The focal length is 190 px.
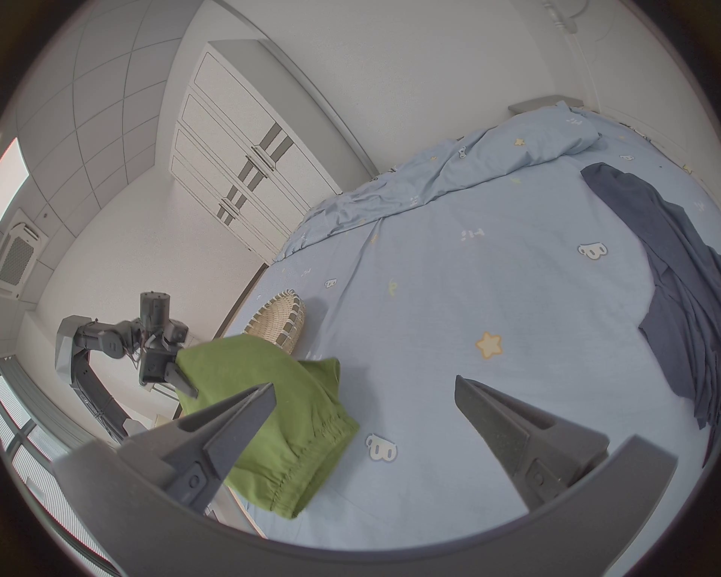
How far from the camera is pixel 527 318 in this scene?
209mm

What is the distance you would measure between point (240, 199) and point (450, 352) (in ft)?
6.699

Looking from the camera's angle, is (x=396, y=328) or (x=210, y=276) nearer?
(x=396, y=328)

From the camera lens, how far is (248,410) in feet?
0.211

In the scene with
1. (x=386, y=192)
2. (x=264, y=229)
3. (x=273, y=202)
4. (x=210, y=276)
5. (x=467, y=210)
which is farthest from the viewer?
(x=210, y=276)

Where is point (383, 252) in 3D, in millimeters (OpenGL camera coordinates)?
(62, 98, -517)

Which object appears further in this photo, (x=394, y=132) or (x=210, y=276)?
(x=210, y=276)

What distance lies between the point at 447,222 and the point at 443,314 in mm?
255

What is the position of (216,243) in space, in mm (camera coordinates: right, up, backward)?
(-2349, 742, -2705)

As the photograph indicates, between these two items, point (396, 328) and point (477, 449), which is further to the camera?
point (396, 328)

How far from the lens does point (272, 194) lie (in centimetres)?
142.8

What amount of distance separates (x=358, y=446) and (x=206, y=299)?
3.373m

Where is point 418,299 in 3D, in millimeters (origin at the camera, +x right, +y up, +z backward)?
(106, -20, -346)

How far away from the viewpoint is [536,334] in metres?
0.190

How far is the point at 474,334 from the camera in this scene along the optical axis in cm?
24.6

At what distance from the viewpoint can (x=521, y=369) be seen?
0.592ft

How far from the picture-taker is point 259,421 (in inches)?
2.82

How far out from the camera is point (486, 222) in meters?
0.358

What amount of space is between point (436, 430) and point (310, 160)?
142.7 cm

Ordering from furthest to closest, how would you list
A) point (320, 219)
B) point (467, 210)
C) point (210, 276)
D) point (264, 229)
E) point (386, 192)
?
point (210, 276)
point (264, 229)
point (320, 219)
point (386, 192)
point (467, 210)

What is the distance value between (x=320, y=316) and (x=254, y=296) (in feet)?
2.454

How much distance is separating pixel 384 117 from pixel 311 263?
1273mm

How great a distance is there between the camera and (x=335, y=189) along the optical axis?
1.252 m
